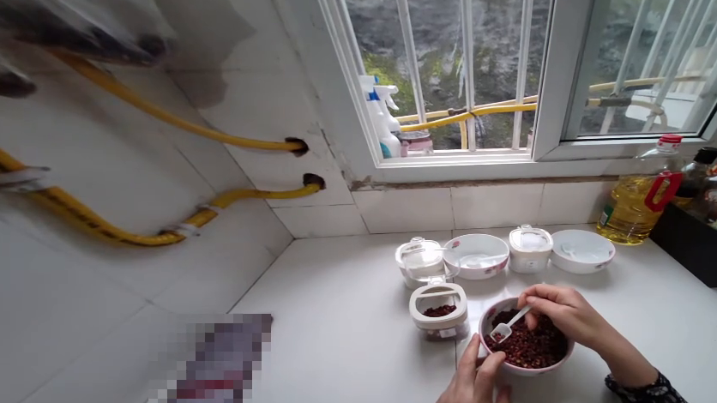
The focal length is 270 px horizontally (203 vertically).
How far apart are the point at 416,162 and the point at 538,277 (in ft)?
1.300

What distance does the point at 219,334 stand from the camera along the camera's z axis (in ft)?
1.404

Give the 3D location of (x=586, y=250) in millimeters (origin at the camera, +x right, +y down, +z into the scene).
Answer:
(408, 117, 388)

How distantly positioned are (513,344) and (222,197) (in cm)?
53.7

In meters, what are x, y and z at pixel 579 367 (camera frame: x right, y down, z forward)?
(0.238, 0.261, 0.223)

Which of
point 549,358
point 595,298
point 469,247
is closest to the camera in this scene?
point 549,358

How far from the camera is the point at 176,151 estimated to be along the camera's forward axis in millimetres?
552

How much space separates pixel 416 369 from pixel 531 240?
0.301 meters

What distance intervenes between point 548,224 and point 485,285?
0.265m

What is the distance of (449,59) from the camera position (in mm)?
7508

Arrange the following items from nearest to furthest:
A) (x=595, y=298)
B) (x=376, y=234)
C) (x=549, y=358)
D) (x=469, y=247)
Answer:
(x=549, y=358), (x=595, y=298), (x=469, y=247), (x=376, y=234)

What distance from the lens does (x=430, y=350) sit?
1.120 ft

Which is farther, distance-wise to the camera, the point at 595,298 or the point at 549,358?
the point at 595,298

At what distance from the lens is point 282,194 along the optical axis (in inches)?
24.51

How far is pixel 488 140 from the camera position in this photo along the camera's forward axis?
7.034 metres

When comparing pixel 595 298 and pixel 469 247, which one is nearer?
pixel 595 298

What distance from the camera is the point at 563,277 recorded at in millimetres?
379

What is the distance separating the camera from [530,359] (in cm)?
24.8

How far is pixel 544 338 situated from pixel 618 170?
49.1 centimetres

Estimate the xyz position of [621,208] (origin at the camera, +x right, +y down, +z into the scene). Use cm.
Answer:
(48.5, 0.6, 37.9)

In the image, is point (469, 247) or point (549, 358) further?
point (469, 247)

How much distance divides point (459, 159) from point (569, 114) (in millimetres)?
246

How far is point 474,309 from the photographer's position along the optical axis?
1.304 feet
